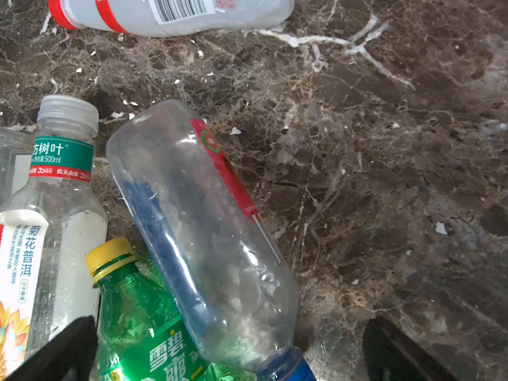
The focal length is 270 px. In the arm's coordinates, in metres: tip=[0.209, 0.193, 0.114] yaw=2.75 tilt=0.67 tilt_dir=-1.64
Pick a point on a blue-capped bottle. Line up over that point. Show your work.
Blue-capped bottle: at (200, 230)
Where the gripper would land: (246, 301)
Error right in the image ≈ -0.022 m
Error up in the image ≈ 0.033 m
Image right, in the arm's axes = (cos(yaw), sin(yaw)) = (cos(2.75), sin(2.75)) = (-0.924, 0.382)
Image up, in the arm's axes = (-sin(yaw), cos(yaw)) = (-0.382, -0.924)
Move = error right · image right + error up · image up = -0.022 · (-0.924, 0.382) + 0.033 · (-0.382, -0.924) = (0.008, -0.039) m
New position = tip + move = (0.209, 0.193) + (0.008, -0.039) = (0.217, 0.154) m
Distance to move = √(0.008² + (-0.039)²) = 0.040 m
Lined up to begin with (within 0.02 m)? 0.040 ≥ 0.02, so no
